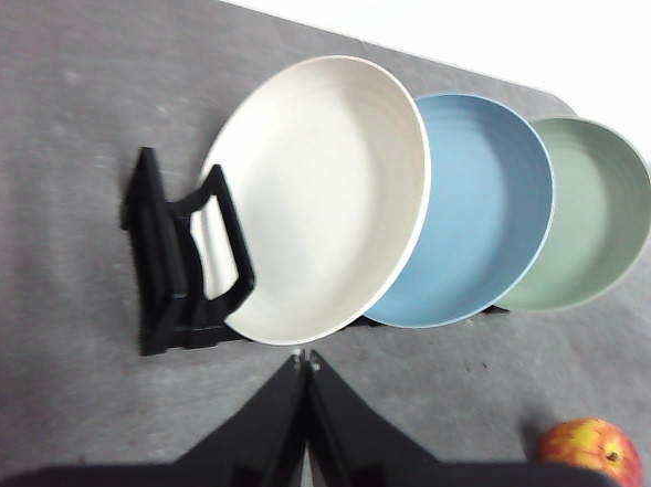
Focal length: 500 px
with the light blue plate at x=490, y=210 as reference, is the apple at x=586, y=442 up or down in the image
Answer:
Down
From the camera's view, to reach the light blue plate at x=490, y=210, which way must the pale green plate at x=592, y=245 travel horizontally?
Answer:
Left
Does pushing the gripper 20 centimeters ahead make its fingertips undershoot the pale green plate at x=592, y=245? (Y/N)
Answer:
Y
